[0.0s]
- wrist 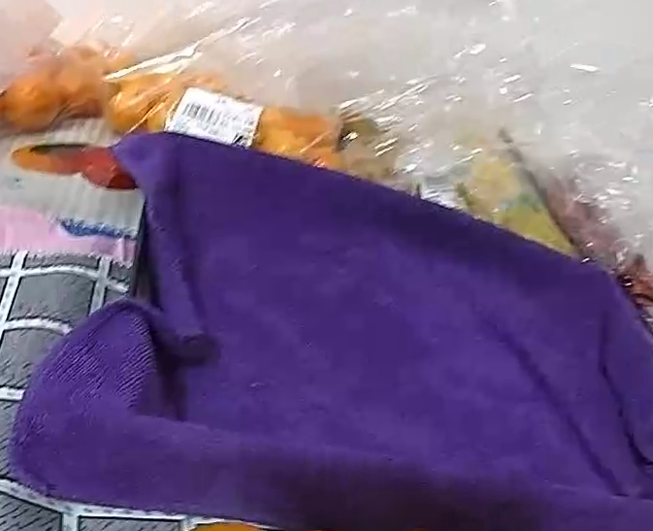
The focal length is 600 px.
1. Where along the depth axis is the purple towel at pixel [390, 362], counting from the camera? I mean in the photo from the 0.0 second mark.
29.5 centimetres.
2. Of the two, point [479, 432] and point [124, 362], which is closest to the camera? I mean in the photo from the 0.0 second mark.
Point [124, 362].
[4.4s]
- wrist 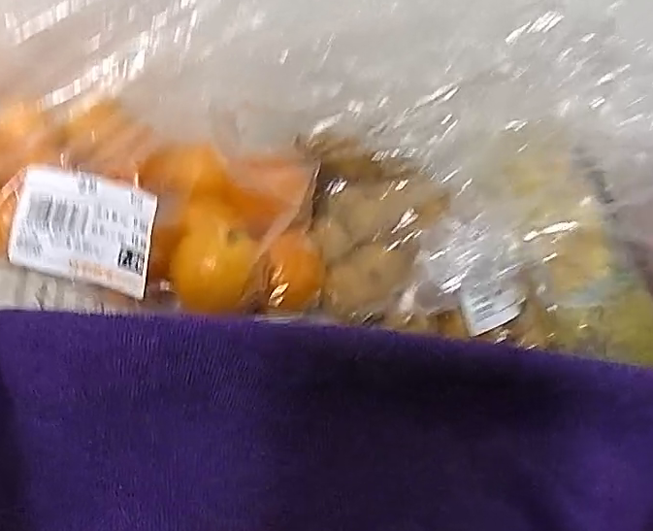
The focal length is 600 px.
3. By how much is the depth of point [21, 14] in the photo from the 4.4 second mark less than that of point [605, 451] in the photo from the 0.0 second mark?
12.7 centimetres.
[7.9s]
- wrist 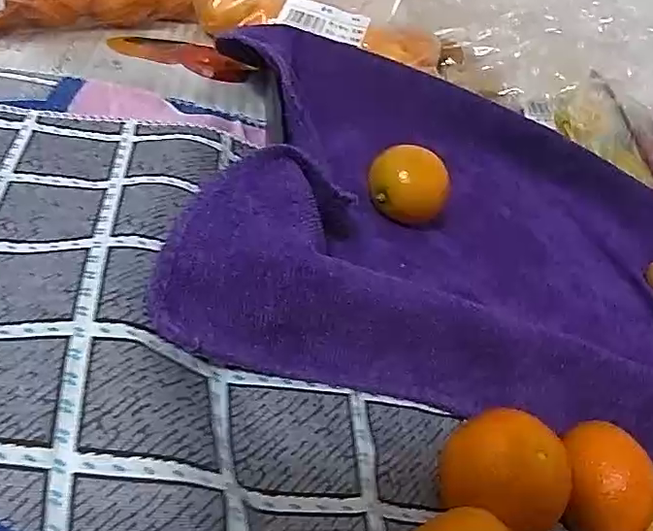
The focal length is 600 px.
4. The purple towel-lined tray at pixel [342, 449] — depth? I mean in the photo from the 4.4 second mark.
18.8 centimetres.
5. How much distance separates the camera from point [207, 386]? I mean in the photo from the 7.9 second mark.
16.0 centimetres.
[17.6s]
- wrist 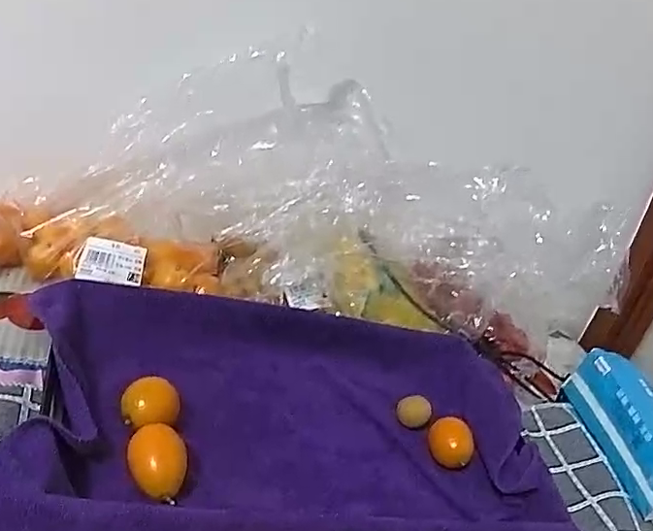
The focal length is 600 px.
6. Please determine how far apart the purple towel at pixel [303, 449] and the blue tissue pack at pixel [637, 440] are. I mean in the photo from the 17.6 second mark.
30.1 centimetres.
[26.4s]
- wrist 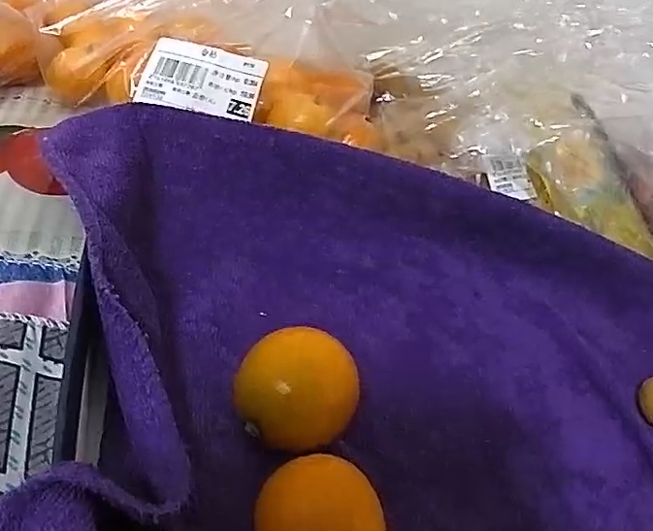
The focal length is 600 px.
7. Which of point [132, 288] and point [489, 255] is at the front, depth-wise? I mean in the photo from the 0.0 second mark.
Point [132, 288].
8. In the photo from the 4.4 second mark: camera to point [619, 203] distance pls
25.1 centimetres.
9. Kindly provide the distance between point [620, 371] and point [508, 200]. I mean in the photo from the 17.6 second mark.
19.3 centimetres.
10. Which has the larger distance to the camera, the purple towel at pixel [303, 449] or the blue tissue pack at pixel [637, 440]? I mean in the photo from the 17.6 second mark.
The blue tissue pack.
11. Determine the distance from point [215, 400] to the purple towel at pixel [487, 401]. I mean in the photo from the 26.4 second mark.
10.3 centimetres.
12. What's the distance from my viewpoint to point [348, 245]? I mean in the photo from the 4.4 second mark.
23.3 centimetres.
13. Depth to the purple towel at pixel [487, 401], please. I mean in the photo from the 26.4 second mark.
21.3 centimetres.
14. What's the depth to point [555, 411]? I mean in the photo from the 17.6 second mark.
50.6 centimetres.
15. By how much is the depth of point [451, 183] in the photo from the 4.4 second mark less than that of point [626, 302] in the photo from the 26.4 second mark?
5.8 centimetres.
